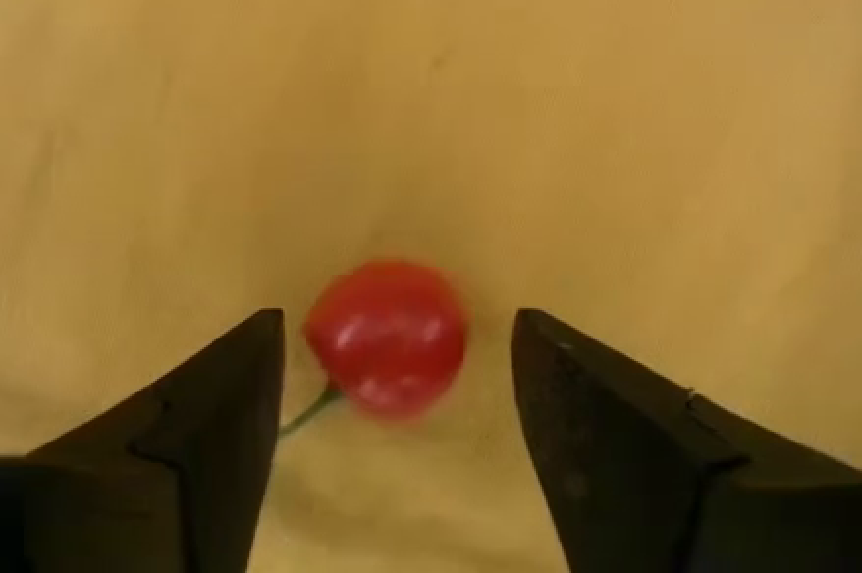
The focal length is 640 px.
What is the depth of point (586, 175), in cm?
11.3
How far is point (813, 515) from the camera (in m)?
0.047
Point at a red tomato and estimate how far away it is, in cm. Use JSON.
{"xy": [387, 324], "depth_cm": 9.7}
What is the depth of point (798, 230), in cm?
11.3
